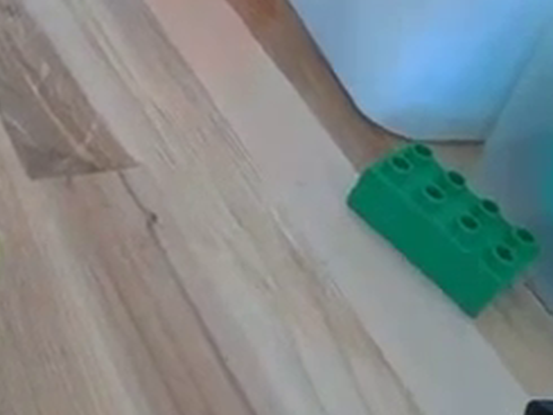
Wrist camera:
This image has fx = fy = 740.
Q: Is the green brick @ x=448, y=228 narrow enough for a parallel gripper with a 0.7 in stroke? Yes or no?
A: no
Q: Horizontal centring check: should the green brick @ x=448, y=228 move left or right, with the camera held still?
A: left
